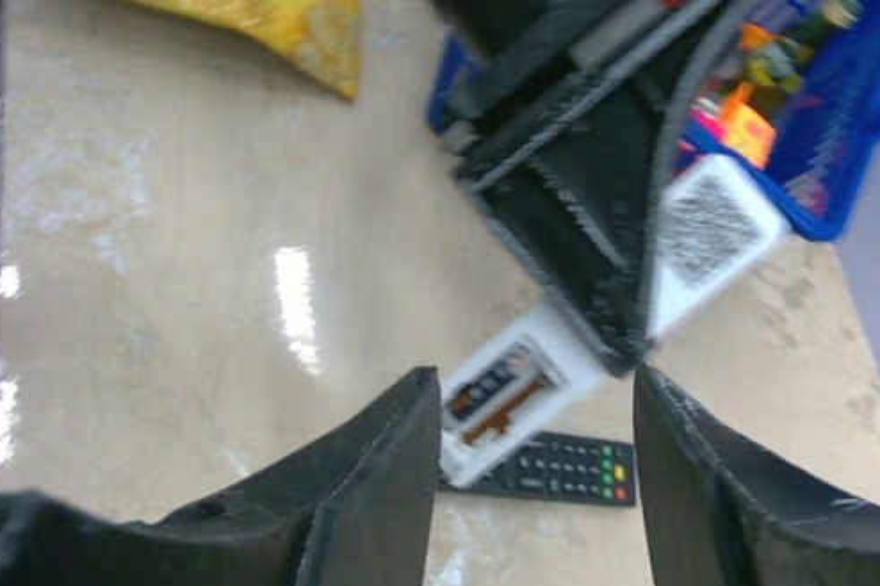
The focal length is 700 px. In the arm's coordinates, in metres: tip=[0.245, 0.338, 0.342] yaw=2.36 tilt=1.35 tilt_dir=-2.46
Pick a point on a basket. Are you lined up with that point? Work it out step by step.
Basket: pixel (832, 129)
Going straight down, the gripper lands at: (310, 541)
Error right in the picture ≈ 0.302 m
Error up in the picture ≈ 0.280 m
Picture right, in the arm's axes = (cos(yaw), sin(yaw)) = (cos(2.36), sin(2.36)) = (-0.710, 0.704)
Picture up, in the arm's axes = (-sin(yaw), cos(yaw)) = (-0.704, -0.710)
Move = error right × picture right + error up × picture up = 0.302 × (-0.710, 0.704) + 0.280 × (-0.704, -0.710) = (-0.412, 0.014) m
Goal = tip + move = (0.245, 0.338) + (-0.412, 0.014) = (-0.167, 0.352) m
Distance to move = √((-0.412)² + 0.014²) = 0.412 m
Lined up (within 0.02 m)? 0.412 ≥ 0.02, so no
